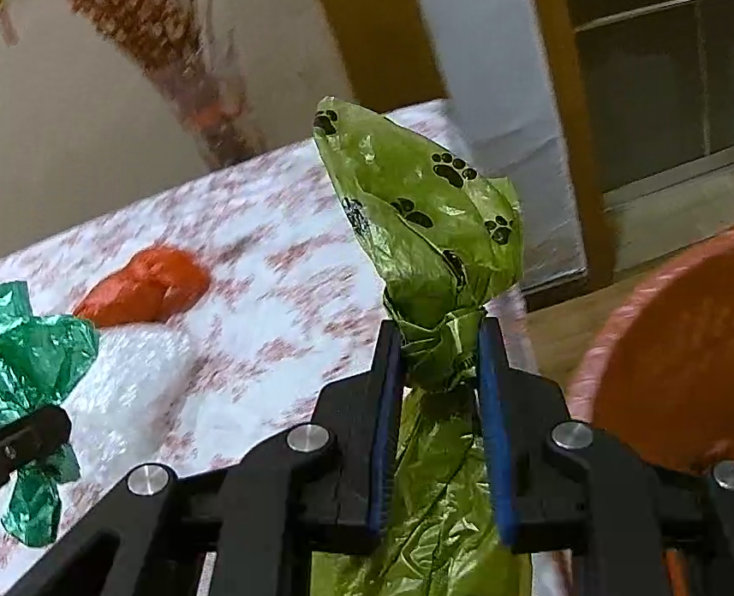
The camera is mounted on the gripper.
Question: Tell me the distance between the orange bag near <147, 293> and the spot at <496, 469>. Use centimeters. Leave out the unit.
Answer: 35.4

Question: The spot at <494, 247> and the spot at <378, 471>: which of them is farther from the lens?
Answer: spot at <494, 247>

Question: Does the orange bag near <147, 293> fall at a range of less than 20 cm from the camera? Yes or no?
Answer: No

